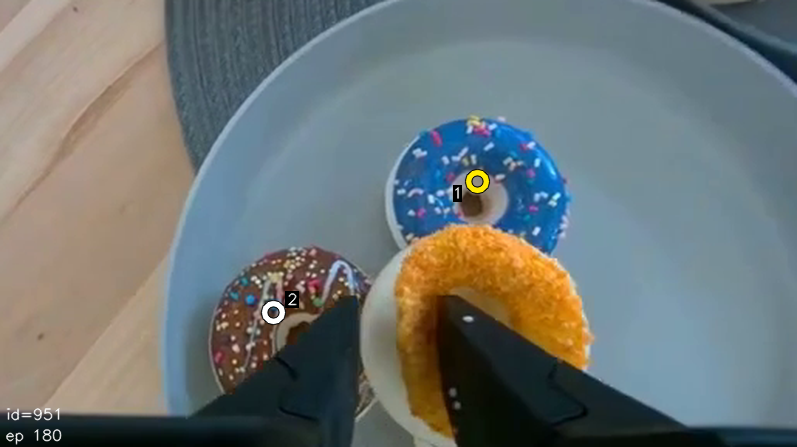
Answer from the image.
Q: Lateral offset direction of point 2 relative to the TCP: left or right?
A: Left
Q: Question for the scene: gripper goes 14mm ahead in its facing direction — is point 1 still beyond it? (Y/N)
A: Y
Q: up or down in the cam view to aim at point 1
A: Up
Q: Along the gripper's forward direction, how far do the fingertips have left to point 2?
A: 12mm
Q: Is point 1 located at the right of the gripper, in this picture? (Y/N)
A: Y
